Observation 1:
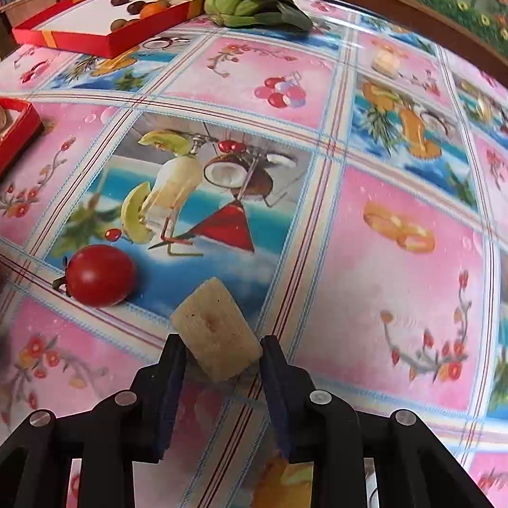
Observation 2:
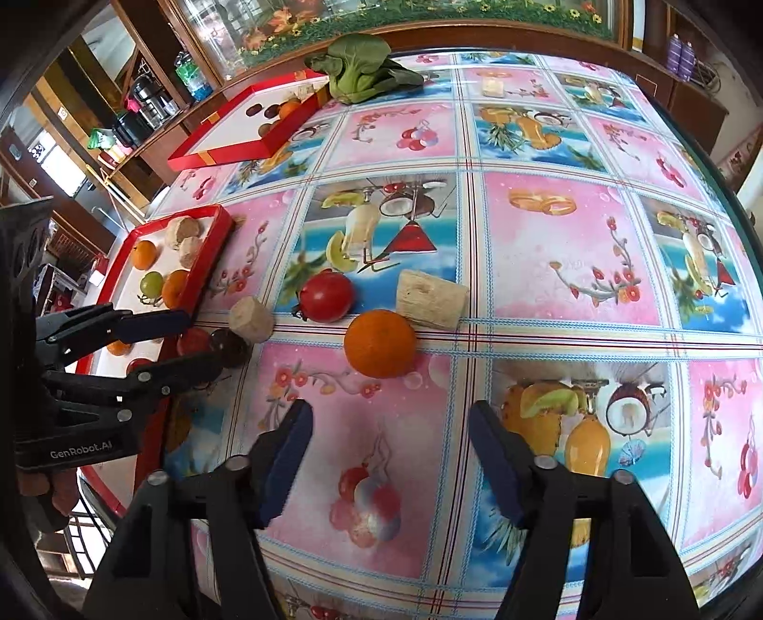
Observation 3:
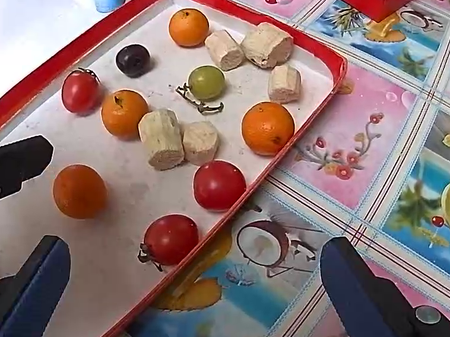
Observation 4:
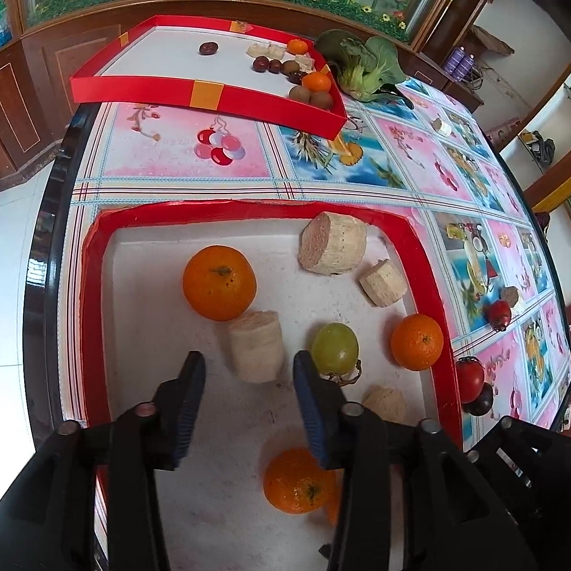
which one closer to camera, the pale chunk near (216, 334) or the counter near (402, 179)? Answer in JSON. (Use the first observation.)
{"value": "pale chunk"}
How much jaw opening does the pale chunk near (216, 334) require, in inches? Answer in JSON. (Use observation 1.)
{"value_in": 1.0}
